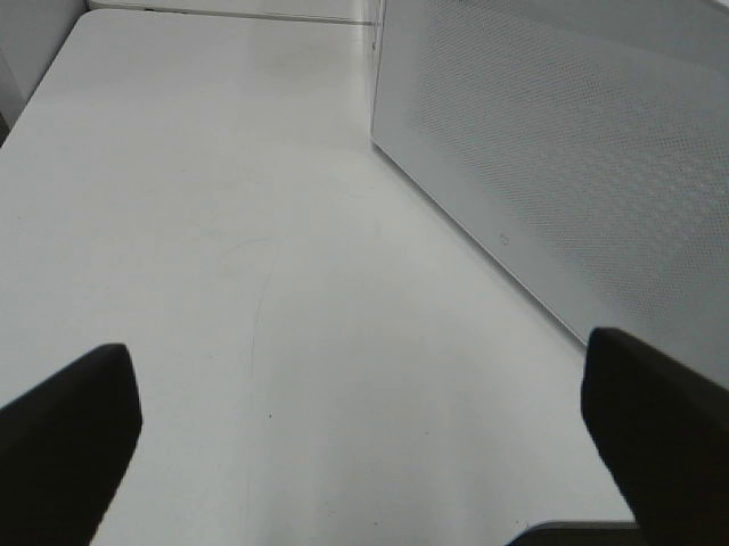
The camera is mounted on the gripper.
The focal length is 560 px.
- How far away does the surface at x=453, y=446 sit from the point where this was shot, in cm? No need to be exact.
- 36 cm.
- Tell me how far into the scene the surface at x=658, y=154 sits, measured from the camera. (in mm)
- 298 mm.
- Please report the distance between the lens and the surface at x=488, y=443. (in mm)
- 364 mm.
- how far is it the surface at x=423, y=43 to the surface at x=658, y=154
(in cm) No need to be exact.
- 20 cm.
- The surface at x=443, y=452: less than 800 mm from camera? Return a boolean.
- True
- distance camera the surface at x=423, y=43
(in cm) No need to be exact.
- 43 cm.
